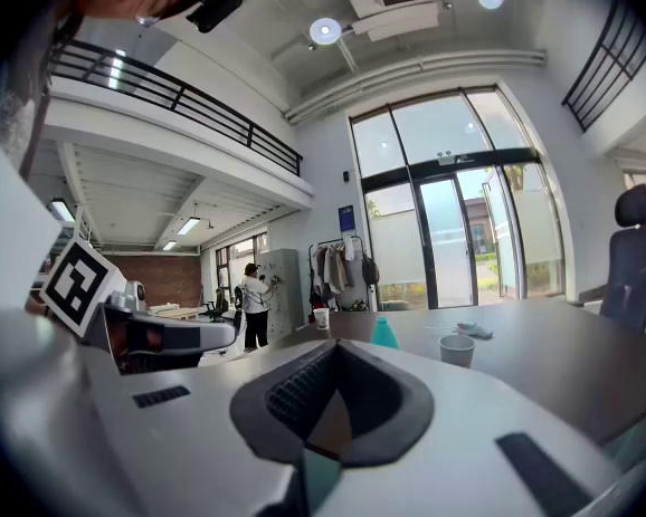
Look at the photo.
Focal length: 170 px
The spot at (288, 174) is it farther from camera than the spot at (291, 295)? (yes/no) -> No.
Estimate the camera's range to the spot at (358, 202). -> 2.82 m.
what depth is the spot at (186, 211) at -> 3.08 m.
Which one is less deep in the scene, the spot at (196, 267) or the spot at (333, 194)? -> The spot at (333, 194).
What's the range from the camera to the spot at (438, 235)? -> 2.37 m.
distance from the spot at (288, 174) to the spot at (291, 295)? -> 2.22 m.
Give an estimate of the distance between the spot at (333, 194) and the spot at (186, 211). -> 3.18 m.
